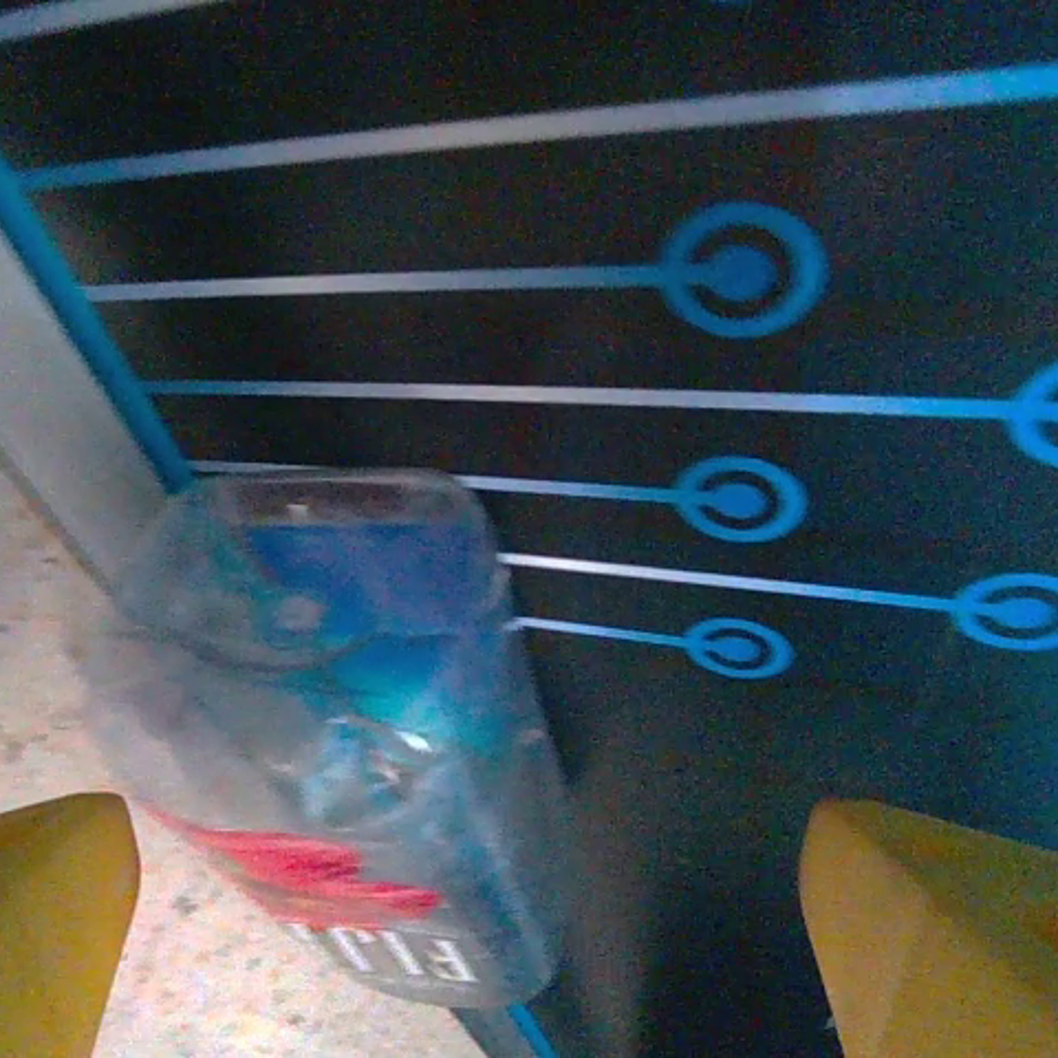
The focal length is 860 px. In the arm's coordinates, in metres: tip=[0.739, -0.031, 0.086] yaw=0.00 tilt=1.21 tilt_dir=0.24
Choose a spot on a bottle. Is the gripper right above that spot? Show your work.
Bottle: at (358, 728)
Spot straight below the gripper: (153, 766)
Gap right in the picture: about 0.011 m
Gap up in the picture: about 0.005 m
Picture right, in the arm's axes = (cos(yaw), sin(yaw)) = (cos(0.00), sin(0.00)) = (1.000, 0.000)
Picture up, in the arm's axes = (-sin(yaw), cos(yaw)) = (0.000, 1.000)
Move = gap right * picture right + gap up * picture up = 0.011 * (1.000, 0.000) + 0.005 * (0.000, 1.000) = (0.011, 0.005) m
New position = tip + move = (0.739, -0.031) + (0.011, 0.005) = (0.750, -0.026) m
Length of the move = sqrt(0.011^2 + 0.005^2) = 0.012 m
Lined up (within 0.02 m)? 0.012 < 0.02, so yes
